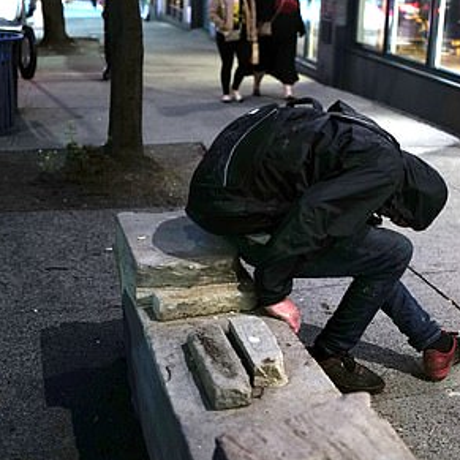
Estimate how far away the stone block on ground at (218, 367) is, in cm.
252.3
